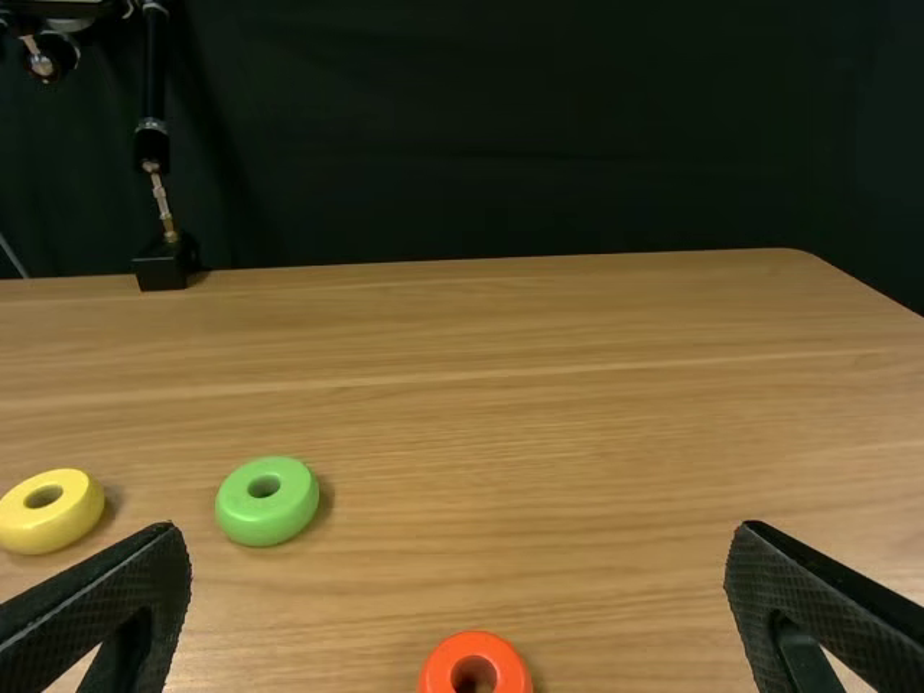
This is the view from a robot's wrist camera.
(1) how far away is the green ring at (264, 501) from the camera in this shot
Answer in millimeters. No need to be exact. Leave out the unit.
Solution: 286
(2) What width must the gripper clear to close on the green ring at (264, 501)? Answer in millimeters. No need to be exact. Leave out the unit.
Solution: 51
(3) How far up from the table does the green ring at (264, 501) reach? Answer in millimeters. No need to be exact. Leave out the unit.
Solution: 21
